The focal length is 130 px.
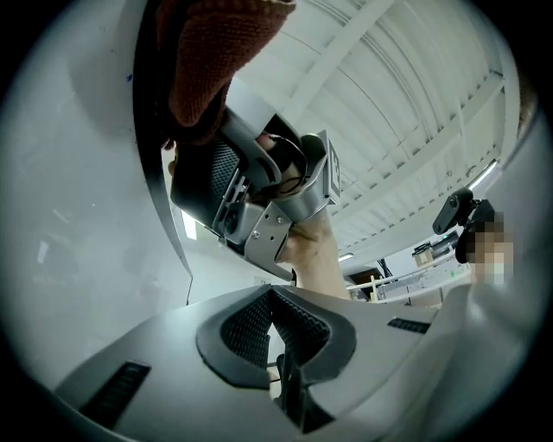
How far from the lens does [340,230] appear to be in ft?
8.13

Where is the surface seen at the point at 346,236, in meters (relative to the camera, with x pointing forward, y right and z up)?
(2.647, 1.583, -0.414)

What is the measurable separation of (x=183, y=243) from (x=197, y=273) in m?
0.76

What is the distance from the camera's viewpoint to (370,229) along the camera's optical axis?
237.8 centimetres

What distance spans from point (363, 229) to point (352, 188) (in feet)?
4.36

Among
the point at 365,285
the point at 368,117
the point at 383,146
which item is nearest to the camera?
the point at 368,117

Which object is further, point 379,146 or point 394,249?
point 394,249

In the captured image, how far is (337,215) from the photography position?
1.98 metres

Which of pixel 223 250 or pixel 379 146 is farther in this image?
pixel 223 250

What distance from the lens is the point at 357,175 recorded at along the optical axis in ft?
4.53

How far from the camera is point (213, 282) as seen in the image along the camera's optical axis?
8.457 feet

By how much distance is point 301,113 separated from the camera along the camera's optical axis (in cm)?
90.2

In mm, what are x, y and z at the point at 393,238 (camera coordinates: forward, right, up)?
(2426, 2815, -505)

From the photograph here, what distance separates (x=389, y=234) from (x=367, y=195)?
5.418 feet

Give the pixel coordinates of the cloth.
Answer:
[212, 61]

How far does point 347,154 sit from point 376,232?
88.90 inches

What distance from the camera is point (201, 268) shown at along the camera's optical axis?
2618 millimetres

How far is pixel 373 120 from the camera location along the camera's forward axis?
843 mm
